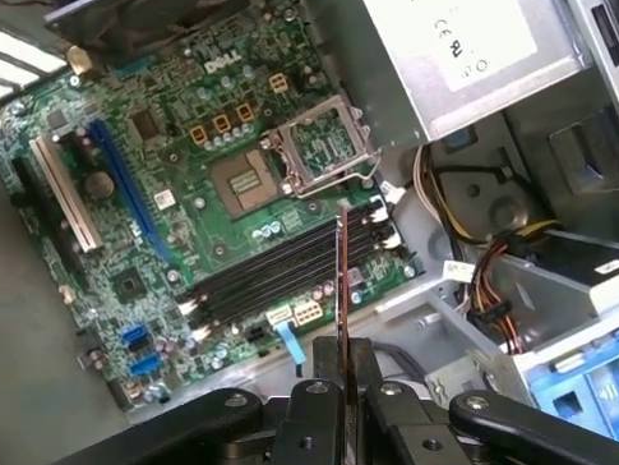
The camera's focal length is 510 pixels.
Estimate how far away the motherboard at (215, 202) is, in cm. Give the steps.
Real size ≈ 25.1 cm
Endpoints: (53, 276), (368, 134)
Size in pixels = √((368 - 53)² + (276 - 134)²) = 346 px
Distance from the camera = focal length × real size / size in pixels = 510 × 25.1 / 346 = 37.0 cm
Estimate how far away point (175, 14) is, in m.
0.276
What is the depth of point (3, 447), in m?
0.260
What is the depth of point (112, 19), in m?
0.249
